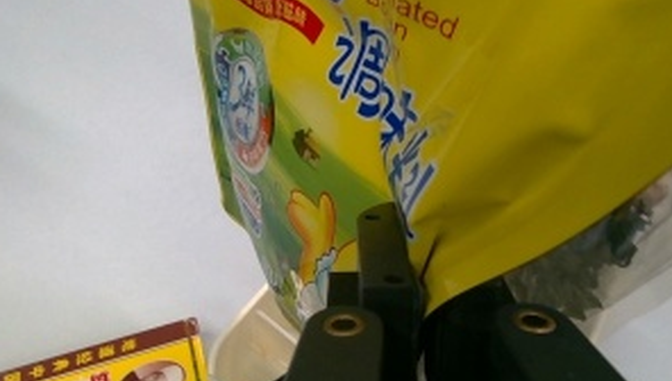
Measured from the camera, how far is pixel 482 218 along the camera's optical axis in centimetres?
7.3

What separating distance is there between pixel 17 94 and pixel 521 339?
43.0 centimetres

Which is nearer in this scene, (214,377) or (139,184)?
(214,377)

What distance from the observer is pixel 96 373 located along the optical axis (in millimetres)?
252

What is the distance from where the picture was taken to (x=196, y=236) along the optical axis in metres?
0.329

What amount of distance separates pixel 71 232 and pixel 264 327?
15.3 cm

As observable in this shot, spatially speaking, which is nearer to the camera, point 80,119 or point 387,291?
point 387,291

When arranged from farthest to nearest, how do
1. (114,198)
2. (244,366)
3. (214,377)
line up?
(114,198)
(244,366)
(214,377)

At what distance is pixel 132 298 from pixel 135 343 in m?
0.045

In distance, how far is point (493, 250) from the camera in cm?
7.1

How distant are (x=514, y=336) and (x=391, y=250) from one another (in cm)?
2.5

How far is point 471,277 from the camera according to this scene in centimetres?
7.4

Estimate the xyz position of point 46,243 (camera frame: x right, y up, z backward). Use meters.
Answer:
(-0.181, -0.034, -0.318)

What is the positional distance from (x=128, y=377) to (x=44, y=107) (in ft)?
0.768

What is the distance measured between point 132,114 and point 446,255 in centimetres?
36.0

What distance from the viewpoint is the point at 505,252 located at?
0.229ft

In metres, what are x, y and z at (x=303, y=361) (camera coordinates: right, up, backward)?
(-0.004, -0.022, -0.061)

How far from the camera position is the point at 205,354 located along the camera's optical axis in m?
0.264

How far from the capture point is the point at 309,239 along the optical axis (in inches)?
5.31

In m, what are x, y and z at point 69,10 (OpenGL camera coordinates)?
(-0.234, 0.159, -0.452)

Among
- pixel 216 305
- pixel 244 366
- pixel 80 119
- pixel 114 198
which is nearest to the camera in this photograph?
pixel 244 366

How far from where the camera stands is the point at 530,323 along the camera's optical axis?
0.230 feet

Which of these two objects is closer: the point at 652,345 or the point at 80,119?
the point at 652,345
